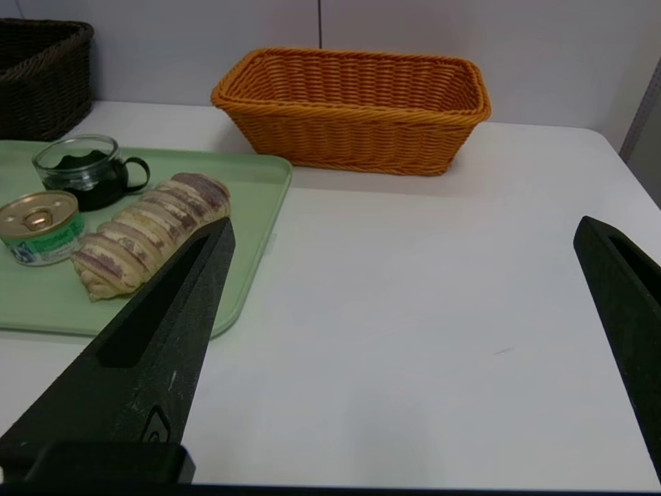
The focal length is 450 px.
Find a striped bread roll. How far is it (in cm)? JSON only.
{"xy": [123, 252], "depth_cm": 33.8}
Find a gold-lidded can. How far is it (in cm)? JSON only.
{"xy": [38, 224], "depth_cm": 36.6}
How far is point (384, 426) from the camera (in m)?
0.277
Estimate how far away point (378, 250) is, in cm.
40.9
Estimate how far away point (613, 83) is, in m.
0.590
